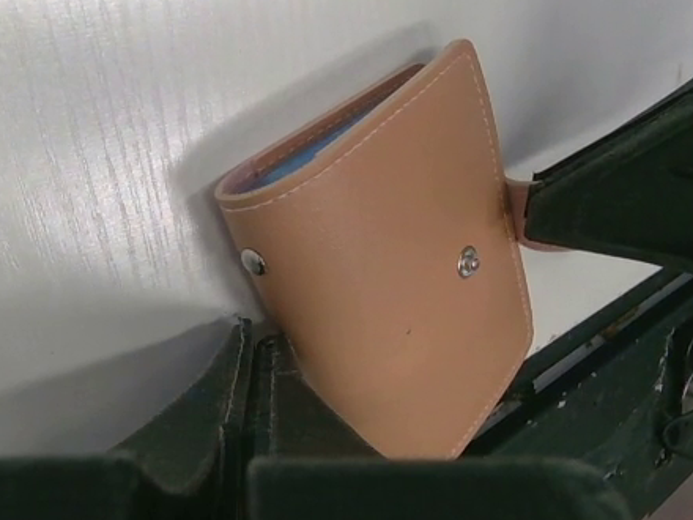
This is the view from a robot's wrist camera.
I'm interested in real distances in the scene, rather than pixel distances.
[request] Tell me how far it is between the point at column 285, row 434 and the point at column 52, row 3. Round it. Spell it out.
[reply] nine centimetres
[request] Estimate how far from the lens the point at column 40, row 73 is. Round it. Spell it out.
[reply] eleven centimetres
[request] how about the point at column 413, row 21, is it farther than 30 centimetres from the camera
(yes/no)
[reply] no
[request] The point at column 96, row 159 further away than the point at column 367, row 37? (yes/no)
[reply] no
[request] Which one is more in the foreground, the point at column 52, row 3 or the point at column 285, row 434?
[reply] the point at column 285, row 434
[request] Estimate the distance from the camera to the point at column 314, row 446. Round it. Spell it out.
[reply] eight centimetres
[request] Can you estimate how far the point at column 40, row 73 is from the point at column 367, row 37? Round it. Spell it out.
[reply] eight centimetres
